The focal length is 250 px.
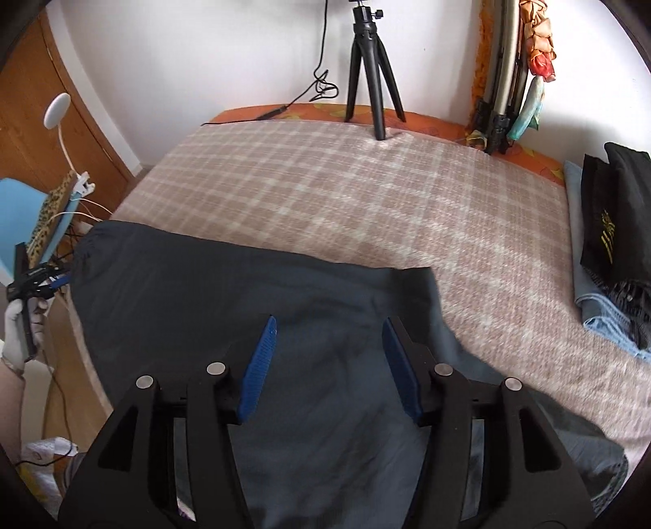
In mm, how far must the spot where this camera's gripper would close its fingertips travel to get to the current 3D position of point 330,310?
66

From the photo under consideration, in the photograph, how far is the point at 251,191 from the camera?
1.043ft

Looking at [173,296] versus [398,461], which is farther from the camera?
[173,296]

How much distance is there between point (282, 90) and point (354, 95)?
0.225 meters

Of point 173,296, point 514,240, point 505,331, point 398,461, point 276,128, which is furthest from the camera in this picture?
point 276,128

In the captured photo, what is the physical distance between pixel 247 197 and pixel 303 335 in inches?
8.07

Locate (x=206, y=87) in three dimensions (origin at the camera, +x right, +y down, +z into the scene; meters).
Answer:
(-0.335, -0.481, 0.534)

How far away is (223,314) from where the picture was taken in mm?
217

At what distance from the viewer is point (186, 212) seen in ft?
1.096

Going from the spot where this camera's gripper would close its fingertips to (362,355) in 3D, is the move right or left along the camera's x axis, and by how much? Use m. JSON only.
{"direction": "right", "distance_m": 0.027}

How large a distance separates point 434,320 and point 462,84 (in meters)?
0.356

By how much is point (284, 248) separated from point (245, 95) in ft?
1.625

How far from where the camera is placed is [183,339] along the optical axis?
21.1cm

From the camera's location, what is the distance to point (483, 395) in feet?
0.202

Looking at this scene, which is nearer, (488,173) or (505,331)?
(505,331)

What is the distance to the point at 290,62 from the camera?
15.23 inches

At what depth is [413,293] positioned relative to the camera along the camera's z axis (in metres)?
0.182

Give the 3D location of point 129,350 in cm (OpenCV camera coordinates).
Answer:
(-22.9, 11.1, 21.3)

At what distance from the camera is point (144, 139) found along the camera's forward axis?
102.8cm

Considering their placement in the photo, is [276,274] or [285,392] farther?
[276,274]

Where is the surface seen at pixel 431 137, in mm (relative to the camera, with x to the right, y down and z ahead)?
(156, -175, 314)

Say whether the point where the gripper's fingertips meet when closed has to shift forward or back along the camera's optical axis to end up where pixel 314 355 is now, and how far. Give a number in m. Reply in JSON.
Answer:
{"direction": "forward", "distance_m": 0.053}

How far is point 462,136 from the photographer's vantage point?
12.29 inches

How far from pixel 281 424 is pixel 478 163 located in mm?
367

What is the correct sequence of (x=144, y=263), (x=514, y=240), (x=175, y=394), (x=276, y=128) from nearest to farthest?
(x=175, y=394) → (x=514, y=240) → (x=144, y=263) → (x=276, y=128)

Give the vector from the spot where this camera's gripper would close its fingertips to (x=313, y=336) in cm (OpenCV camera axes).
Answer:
(-0.9, 2.6, 5.9)

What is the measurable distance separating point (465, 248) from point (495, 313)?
2.80 inches
